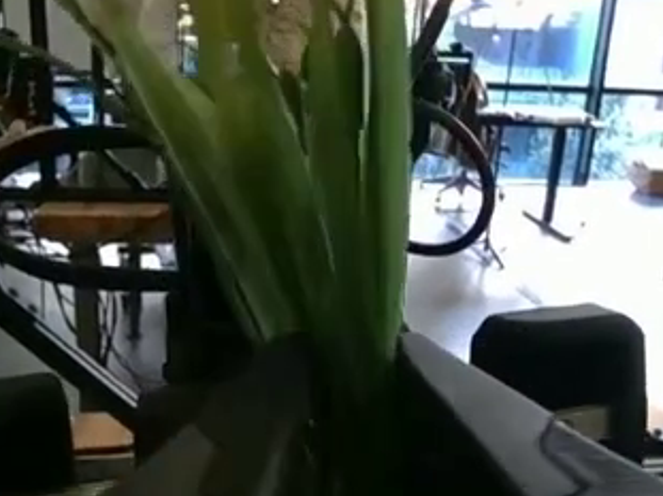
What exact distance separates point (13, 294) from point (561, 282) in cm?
390.3

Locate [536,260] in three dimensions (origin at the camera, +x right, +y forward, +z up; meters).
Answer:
(1.276, 4.417, -0.080)

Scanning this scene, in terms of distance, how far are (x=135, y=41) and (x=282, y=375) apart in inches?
2.42

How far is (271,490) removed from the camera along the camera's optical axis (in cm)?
6.1

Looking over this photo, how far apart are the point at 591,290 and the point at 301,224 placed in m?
4.147

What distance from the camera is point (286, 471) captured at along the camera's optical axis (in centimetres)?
7.2

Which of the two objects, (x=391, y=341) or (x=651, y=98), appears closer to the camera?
(x=391, y=341)

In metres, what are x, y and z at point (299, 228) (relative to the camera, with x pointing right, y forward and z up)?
(-0.005, 0.109, 0.003)

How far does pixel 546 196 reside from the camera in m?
5.072

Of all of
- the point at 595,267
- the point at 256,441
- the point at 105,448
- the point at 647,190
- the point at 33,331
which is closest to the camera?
the point at 256,441

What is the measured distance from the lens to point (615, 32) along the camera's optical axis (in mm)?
4805

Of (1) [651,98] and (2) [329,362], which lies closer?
(2) [329,362]

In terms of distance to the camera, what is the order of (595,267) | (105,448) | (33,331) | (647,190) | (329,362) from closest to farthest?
(329,362) → (33,331) → (105,448) → (595,267) → (647,190)

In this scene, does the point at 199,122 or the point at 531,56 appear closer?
the point at 199,122

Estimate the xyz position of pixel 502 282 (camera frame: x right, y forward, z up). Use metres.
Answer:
(0.984, 4.086, -0.198)

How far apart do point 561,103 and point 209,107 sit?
517.4 cm

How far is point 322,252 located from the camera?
0.108m

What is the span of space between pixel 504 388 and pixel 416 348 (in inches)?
0.65

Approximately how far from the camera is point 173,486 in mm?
61

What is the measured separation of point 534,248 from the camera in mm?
4643

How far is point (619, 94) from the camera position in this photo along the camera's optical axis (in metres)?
4.912

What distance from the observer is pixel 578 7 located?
4763 mm

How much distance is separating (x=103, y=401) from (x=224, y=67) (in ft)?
1.803
